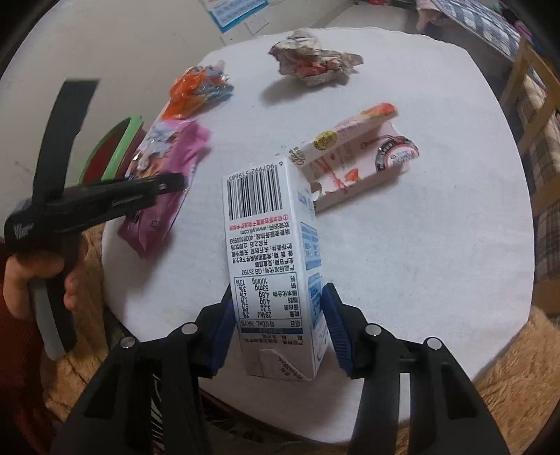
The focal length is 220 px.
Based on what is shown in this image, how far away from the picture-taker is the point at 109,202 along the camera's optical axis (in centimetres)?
9.9

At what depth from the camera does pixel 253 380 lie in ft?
0.457

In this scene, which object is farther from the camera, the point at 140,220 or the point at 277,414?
the point at 140,220

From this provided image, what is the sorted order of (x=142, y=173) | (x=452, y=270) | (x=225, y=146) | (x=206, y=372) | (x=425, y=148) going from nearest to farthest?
(x=206, y=372) → (x=452, y=270) → (x=425, y=148) → (x=142, y=173) → (x=225, y=146)

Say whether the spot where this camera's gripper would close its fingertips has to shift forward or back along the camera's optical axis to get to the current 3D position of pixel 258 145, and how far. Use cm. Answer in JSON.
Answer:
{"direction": "forward", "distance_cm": 6.8}

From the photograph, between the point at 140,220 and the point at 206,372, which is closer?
the point at 206,372

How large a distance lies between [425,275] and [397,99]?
0.172 m

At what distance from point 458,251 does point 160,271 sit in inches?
10.53

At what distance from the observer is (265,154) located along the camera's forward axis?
0.627ft

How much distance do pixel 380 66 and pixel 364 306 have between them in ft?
0.884

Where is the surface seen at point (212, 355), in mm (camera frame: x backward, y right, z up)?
(-69, -25, -44)

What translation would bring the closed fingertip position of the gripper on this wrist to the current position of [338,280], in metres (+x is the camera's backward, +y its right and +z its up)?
(-0.013, 0.039, 0.006)

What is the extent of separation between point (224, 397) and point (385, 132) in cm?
24.0

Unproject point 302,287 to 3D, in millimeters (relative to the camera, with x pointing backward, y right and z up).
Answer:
(-96, 10, -23)

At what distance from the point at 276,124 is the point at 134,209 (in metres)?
0.156

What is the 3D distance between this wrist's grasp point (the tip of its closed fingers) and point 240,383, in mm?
89

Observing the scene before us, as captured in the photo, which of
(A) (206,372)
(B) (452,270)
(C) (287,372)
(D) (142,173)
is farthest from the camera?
(D) (142,173)

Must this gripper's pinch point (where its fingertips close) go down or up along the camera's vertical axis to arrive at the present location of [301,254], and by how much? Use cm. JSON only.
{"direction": "up", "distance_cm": 2.8}

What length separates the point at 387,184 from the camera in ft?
0.485

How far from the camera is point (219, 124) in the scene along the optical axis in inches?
8.98

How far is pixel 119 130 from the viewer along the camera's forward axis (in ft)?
1.146

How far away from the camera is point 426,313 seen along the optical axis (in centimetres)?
11.5

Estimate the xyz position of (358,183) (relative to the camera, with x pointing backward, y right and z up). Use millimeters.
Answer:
(-137, 53, 35)

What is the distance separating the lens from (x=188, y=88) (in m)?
0.211

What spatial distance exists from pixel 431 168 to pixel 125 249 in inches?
13.56

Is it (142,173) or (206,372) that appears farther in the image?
(142,173)

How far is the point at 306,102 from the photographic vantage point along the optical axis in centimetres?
19.6
